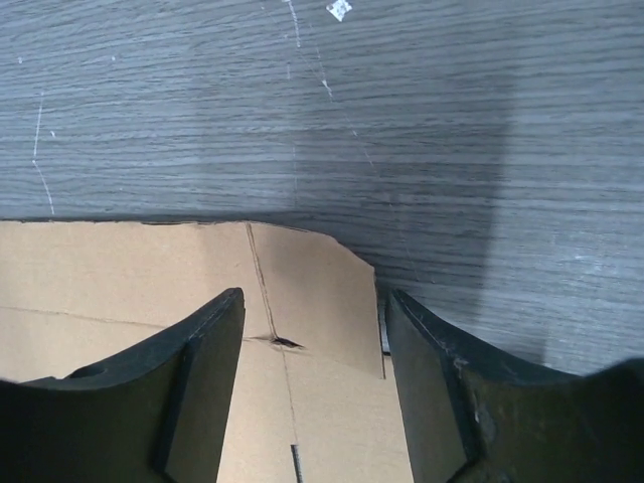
**Question:** How much distance separates the camera from the spot at (596, 264)?
**Answer:** 12.5 cm

**Question:** 20 cm — is the spot at (409, 253) closer than that to the camera?
**Answer:** yes

**Question:** What's the depth of the spot at (115, 459) in this frame?
**Answer:** 6.1 cm

